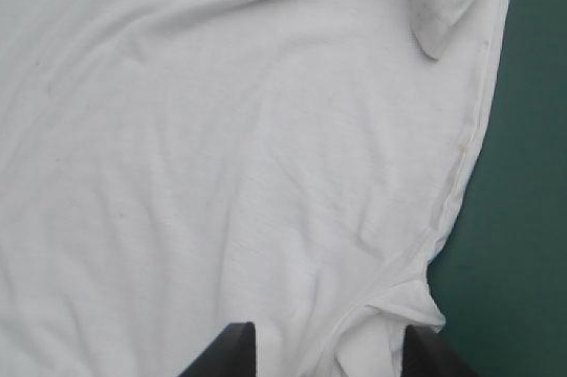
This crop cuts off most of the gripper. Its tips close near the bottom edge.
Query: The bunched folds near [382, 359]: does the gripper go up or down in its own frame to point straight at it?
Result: Shift down.
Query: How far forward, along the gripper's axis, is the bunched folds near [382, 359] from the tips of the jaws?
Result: It's 186 mm.
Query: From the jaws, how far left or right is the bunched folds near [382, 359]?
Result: I'd say 37 mm to the right.
